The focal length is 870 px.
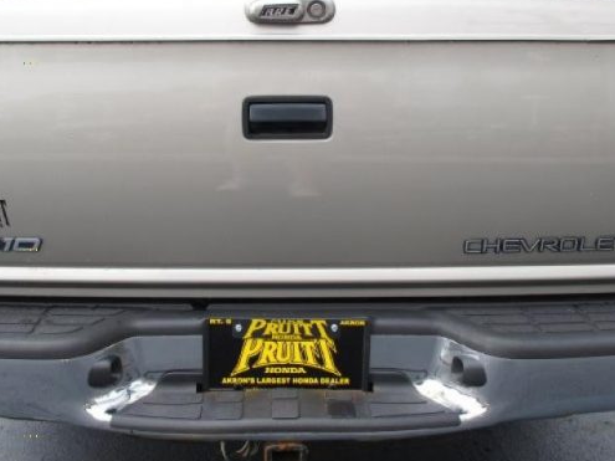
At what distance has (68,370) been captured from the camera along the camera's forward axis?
2.36 metres

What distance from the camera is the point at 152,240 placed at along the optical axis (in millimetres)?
2440

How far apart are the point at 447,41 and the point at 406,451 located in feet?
5.72

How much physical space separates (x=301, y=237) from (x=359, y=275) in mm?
203

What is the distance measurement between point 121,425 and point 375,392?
0.71 metres

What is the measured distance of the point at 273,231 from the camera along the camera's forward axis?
244cm

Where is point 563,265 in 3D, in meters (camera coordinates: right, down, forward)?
(0.73, 0.10, 2.55)

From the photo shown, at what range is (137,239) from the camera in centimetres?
244

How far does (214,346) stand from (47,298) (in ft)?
1.71

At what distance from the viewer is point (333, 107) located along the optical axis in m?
2.37

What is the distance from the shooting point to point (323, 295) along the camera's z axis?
2.54 meters

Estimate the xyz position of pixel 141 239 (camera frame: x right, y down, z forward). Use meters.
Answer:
(-0.47, 0.02, 2.44)

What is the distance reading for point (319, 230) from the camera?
2.45m

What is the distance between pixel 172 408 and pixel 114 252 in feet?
1.51

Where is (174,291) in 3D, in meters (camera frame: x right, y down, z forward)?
(-0.38, 0.17, 2.50)

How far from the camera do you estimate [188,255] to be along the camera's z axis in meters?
2.46

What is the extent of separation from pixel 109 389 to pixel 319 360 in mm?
588

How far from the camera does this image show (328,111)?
2.38 meters
